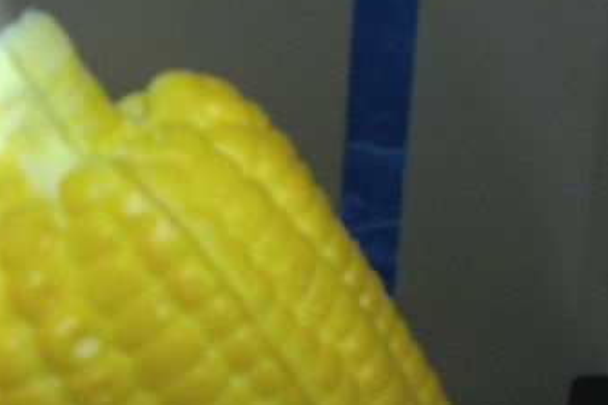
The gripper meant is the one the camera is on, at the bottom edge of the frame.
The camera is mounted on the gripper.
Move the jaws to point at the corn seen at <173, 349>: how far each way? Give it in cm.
left: 2.0, then up: 3.8
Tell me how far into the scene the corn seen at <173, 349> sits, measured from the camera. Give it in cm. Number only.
9.2
